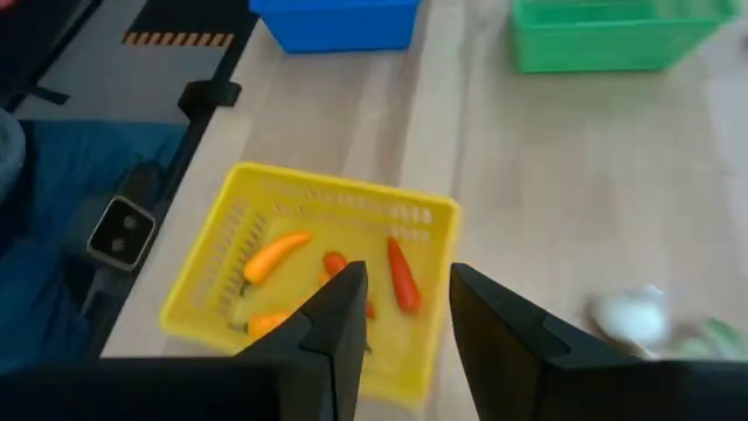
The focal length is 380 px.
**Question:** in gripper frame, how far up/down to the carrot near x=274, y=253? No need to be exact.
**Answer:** You'd move 6 cm down.

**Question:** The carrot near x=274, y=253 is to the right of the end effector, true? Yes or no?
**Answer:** No

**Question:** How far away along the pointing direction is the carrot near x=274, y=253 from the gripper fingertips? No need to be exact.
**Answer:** Looks like 14 cm.

